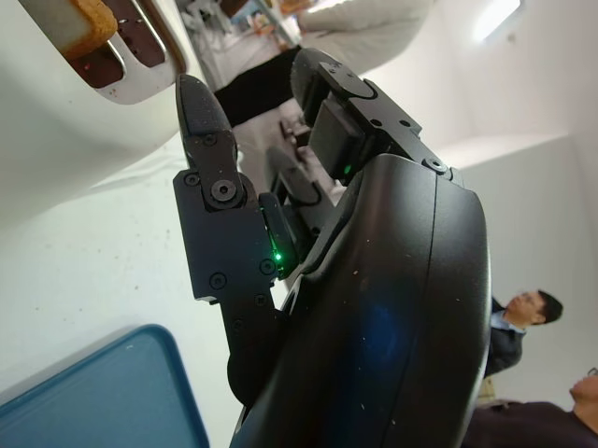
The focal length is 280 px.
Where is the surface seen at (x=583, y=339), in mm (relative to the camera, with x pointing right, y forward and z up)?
(2969, 2712, -1211)

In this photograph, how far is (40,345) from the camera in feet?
0.613

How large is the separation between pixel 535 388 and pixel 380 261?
4.006m

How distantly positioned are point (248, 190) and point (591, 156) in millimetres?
3581

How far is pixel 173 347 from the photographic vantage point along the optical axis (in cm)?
27.5

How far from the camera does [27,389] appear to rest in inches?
6.83

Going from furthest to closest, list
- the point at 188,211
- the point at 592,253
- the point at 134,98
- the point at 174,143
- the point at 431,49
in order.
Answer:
the point at 431,49 → the point at 592,253 → the point at 174,143 → the point at 134,98 → the point at 188,211

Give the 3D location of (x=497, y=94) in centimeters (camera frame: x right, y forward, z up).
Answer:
(226.7, 301.7, 135.5)

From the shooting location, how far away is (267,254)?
0.074 m

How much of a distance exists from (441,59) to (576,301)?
2.943 m

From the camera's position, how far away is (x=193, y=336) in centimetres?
32.2

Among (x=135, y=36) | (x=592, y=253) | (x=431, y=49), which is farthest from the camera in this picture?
(x=431, y=49)

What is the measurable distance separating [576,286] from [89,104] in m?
3.953

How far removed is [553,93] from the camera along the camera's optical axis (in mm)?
2497

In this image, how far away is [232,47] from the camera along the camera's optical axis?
2555 millimetres

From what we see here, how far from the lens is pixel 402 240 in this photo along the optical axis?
0.062 m

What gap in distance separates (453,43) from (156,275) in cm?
417.6

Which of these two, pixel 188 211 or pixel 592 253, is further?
pixel 592 253

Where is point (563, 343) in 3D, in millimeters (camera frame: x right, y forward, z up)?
(2742, 2710, -1245)

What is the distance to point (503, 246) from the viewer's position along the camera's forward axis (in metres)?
2.722

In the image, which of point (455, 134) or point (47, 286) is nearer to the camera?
point (47, 286)

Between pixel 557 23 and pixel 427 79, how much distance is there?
1237mm

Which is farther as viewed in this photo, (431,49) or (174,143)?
(431,49)
